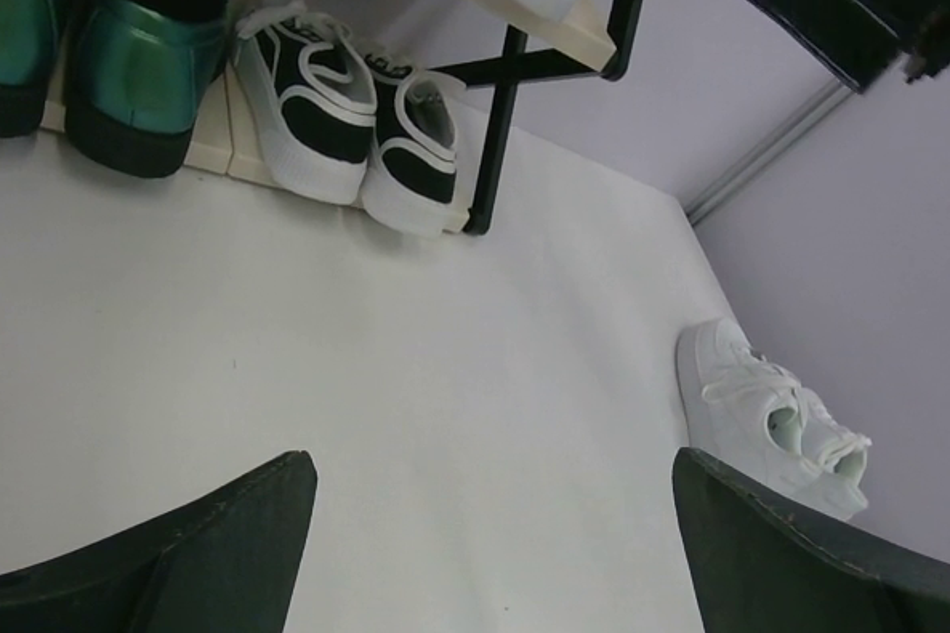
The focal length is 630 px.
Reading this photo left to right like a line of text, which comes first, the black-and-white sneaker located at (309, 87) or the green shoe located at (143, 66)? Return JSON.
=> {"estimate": "the green shoe"}
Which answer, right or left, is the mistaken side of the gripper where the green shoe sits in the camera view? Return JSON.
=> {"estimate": "right"}
